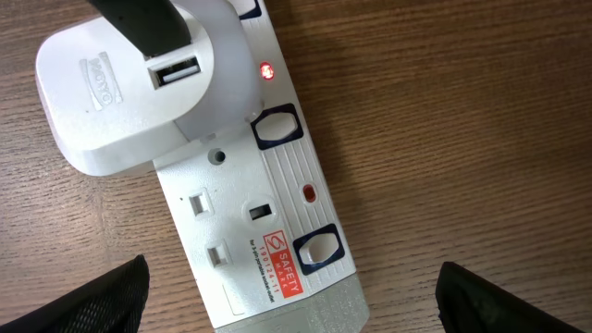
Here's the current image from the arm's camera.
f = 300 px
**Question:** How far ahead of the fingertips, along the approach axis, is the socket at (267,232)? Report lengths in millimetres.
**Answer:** 27 millimetres

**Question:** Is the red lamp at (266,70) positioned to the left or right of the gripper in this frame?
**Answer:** left

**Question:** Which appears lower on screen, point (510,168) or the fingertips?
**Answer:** the fingertips

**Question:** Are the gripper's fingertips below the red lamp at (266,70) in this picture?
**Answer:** yes

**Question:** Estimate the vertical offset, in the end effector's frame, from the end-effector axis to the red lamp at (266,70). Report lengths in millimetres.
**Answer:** 56 millimetres up

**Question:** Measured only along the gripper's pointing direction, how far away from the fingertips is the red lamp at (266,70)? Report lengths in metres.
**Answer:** 0.051 metres

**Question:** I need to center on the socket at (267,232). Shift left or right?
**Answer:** left

